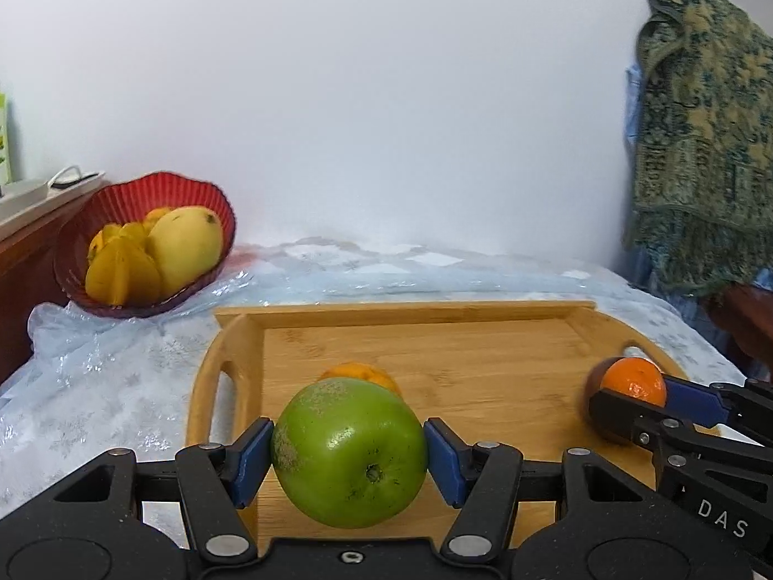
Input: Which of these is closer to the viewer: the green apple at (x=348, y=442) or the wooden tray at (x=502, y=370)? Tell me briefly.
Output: The green apple, by the look of it.
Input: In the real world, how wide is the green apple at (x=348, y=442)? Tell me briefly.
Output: 2.0 inches, roughly.
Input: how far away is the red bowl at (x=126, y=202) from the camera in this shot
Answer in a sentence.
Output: It's about 18.0 inches away.
